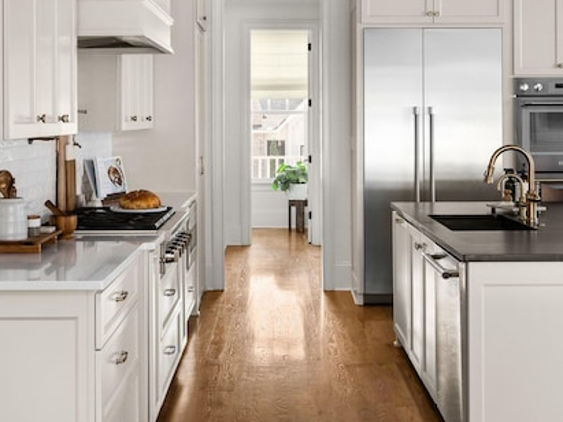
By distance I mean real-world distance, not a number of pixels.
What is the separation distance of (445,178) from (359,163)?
2.04 ft

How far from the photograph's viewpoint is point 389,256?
20.0 feet

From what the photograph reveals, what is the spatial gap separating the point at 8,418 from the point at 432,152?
4085 mm

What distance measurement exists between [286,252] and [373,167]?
9.87ft

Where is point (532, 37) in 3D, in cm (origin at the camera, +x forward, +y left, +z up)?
(600, -178, 123)

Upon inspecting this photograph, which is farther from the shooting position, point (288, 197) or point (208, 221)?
point (288, 197)

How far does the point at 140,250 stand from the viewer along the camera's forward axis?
333 centimetres

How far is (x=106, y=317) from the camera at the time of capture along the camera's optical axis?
2665 millimetres

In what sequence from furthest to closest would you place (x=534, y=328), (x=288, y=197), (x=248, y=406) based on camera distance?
1. (x=288, y=197)
2. (x=248, y=406)
3. (x=534, y=328)

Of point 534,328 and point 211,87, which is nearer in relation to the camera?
point 534,328

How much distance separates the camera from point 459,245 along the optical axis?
3079 millimetres

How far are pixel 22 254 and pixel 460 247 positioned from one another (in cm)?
156

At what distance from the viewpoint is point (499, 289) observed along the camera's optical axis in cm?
294

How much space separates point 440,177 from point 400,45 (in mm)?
969

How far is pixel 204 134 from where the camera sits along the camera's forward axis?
642cm

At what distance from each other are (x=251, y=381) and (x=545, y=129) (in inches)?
119

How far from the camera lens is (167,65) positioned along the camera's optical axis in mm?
5815

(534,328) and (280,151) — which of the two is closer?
(534,328)

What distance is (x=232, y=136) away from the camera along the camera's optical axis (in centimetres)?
895

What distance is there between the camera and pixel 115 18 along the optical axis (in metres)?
3.63

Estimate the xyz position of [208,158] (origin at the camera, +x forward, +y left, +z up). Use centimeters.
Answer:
(655, 56, 41)

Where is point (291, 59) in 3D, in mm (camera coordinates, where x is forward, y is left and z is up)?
(10119, -115, 1806)

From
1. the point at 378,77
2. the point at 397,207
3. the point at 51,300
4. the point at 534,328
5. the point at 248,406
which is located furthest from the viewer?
the point at 378,77
